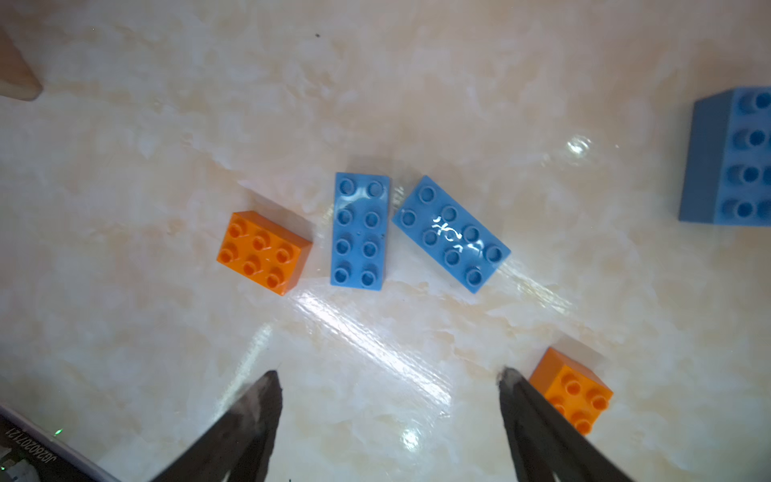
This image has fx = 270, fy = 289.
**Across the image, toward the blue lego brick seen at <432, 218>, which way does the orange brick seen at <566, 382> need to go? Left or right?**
left

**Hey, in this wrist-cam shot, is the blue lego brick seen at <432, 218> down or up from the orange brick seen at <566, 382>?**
up

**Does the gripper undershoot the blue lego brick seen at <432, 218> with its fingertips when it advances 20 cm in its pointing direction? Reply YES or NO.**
NO

